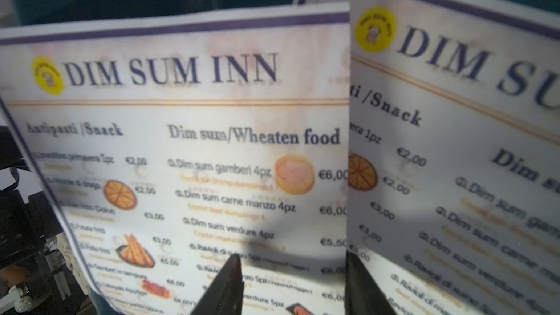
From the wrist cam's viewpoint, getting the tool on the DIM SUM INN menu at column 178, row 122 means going up.
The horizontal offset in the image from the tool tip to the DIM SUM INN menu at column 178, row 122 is 4cm left.
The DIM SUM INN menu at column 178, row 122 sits 8cm from the camera.
